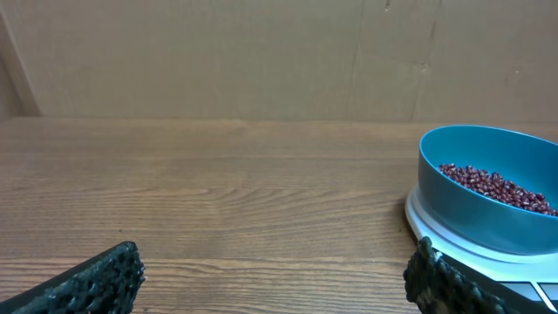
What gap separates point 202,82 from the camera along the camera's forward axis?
58.5 centimetres

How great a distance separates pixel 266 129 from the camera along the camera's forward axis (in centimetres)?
57.5

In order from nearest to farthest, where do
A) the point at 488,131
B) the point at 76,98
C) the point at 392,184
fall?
the point at 488,131 < the point at 392,184 < the point at 76,98

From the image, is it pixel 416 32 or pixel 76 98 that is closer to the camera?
pixel 416 32

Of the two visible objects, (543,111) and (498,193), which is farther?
(543,111)

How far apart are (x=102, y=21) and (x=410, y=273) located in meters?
0.65

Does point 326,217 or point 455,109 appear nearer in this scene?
point 326,217

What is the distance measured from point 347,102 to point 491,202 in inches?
16.24

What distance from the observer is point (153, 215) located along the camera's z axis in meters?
0.35

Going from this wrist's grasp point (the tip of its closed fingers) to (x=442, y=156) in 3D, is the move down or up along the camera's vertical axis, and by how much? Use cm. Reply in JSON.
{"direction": "up", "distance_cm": 3.5}

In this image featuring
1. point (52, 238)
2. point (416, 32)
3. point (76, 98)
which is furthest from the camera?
point (76, 98)

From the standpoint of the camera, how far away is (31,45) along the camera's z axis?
54.8 cm

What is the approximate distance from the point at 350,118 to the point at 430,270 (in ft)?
1.86

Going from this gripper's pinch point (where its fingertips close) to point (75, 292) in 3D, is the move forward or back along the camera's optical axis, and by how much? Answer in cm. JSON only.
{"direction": "back", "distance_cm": 2.9}

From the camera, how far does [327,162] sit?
471 millimetres

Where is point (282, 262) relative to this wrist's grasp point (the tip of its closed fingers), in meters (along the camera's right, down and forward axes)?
(0.003, 0.076, 0.199)

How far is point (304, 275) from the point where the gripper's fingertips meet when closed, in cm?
20.7

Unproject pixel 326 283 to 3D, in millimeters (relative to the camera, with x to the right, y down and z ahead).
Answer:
(45, 122, 275)

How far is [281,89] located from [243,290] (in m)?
0.42

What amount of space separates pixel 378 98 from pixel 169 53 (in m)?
0.44

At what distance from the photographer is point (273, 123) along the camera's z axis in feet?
1.98

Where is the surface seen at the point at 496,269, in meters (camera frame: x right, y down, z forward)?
(0.201, 0.104, 0.261)

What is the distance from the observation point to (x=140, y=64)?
56.5 centimetres

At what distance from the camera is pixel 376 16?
529mm

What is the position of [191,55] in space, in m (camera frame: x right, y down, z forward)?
(-0.176, -0.203, 0.559)

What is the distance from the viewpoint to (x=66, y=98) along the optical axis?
598 mm

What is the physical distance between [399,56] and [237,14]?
327 millimetres
